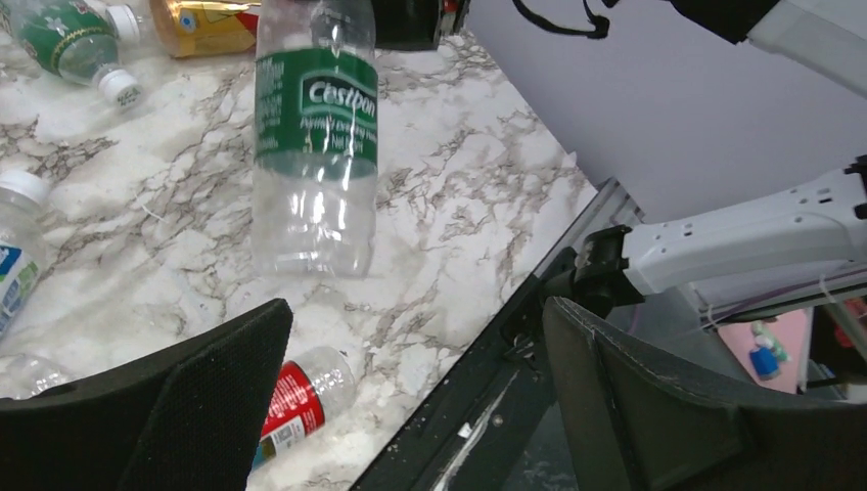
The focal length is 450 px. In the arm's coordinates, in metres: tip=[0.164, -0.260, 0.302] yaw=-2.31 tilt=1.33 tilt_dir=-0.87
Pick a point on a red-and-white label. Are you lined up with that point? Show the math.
Red-and-white label: at (297, 416)
Going straight down, the gripper lands at: (261, 393)
Error right in the image ~ 0.020 m
Error up in the image ~ -0.021 m
Image right, in the arm's axes = (cos(yaw), sin(yaw)) = (cos(-2.31), sin(-2.31)) = (-0.674, -0.739)
Image up, in the arm's axes = (-sin(yaw), cos(yaw)) = (0.739, -0.674)
Move = error right * image right + error up * image up = 0.020 * (-0.674, -0.739) + (-0.021) * (0.739, -0.674) = (-0.029, -0.001) m
Goal = tip + move = (0.164, -0.260) + (-0.029, -0.001) = (0.135, -0.261) m
Length of the move = sqrt((-0.029)**2 + (-0.001)**2) = 0.029 m
Lined up (within 0.02 m)? 0.029 >= 0.02, so no
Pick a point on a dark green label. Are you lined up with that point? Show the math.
Dark green label: at (314, 82)
Going straight down, the gripper lands at: (261, 393)
Error right in the image ~ -0.036 m (as if seen from straight overhead; perspective puts the point's pixel right of the landing spot)
Error up in the image ~ 0.117 m
Image right, in the arm's axes = (cos(yaw), sin(yaw)) = (cos(-2.31), sin(-2.31)) = (-0.674, -0.739)
Image up, in the arm's axes = (-sin(yaw), cos(yaw)) = (0.739, -0.674)
Move = error right * image right + error up * image up = -0.036 * (-0.674, -0.739) + 0.117 * (0.739, -0.674) = (0.111, -0.052) m
Goal = tip + move = (0.164, -0.260) + (0.111, -0.052) = (0.275, -0.312) m
Length of the move = sqrt(0.111**2 + (-0.052)**2) = 0.123 m
Lined up (within 0.02 m)? 0.123 >= 0.02, so no
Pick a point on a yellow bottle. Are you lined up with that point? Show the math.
Yellow bottle: at (196, 28)
Going straight down, the gripper lands at: (261, 393)
Error right in the image ~ -0.119 m
Error up in the image ~ 0.326 m
Image right, in the arm's axes = (cos(yaw), sin(yaw)) = (cos(-2.31), sin(-2.31)) = (-0.674, -0.739)
Image up, in the arm's axes = (-sin(yaw), cos(yaw)) = (0.739, -0.674)
Move = error right * image right + error up * image up = -0.119 * (-0.674, -0.739) + 0.326 * (0.739, -0.674) = (0.321, -0.132) m
Goal = tip + move = (0.164, -0.260) + (0.321, -0.132) = (0.485, -0.392) m
Length of the move = sqrt(0.321**2 + (-0.132)**2) = 0.347 m
Lined up (within 0.02 m)? 0.347 >= 0.02, so no
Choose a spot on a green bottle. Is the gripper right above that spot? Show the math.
Green bottle: at (58, 30)
Going straight down, the gripper lands at: (261, 393)
Error right in the image ~ -0.205 m
Error up in the image ~ 0.261 m
Image right, in the arm's axes = (cos(yaw), sin(yaw)) = (cos(-2.31), sin(-2.31)) = (-0.674, -0.739)
Image up, in the arm's axes = (-sin(yaw), cos(yaw)) = (0.739, -0.674)
Move = error right * image right + error up * image up = -0.205 * (-0.674, -0.739) + 0.261 * (0.739, -0.674) = (0.331, -0.024) m
Goal = tip + move = (0.164, -0.260) + (0.331, -0.024) = (0.495, -0.284) m
Length of the move = sqrt(0.331**2 + (-0.024)**2) = 0.332 m
Lined up (within 0.02 m)? 0.332 >= 0.02, so no
